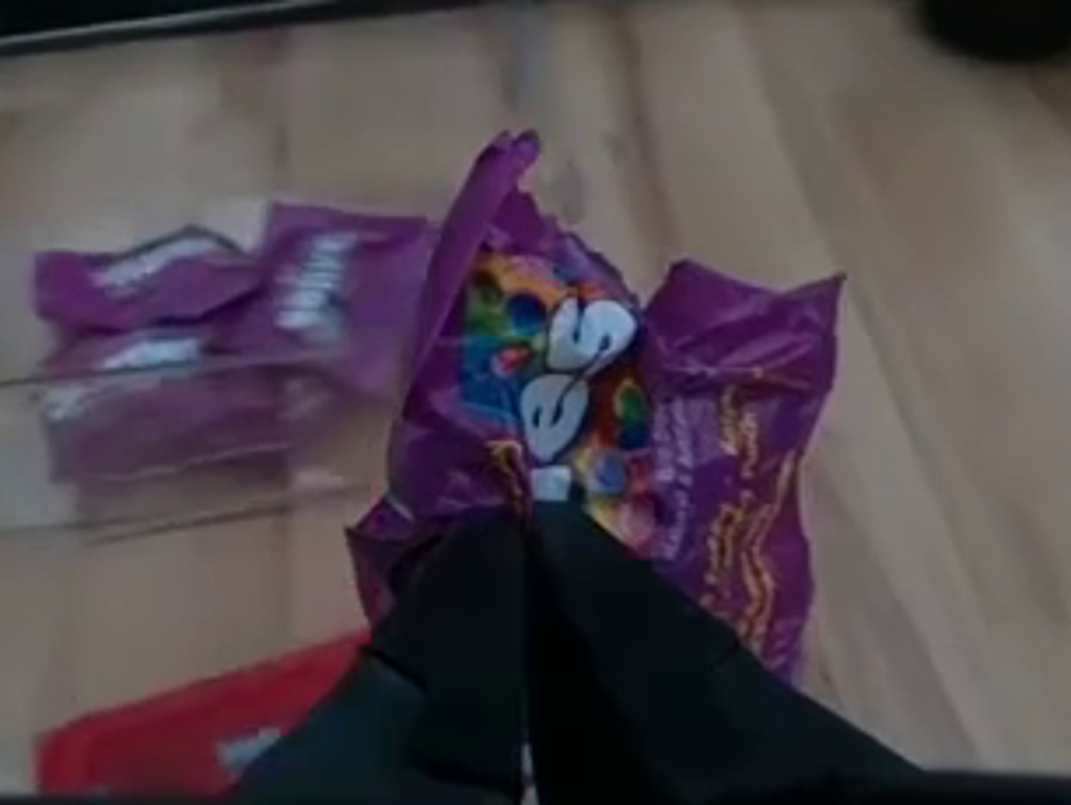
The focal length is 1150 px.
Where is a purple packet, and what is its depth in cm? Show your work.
Pixel: (187, 274)
Edge pixels: (32, 298), (261, 264)
Span in pixels = √((261 − 32)² + (298 − 264)²) = 232 px
Physical span ≈ 8.5 cm
Depth = focal length × physical span ÷ span in pixels = 1150 × 8.5 ÷ 232 = 42.1 cm
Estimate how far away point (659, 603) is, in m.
0.082
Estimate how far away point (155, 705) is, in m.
0.324
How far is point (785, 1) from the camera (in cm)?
53.4
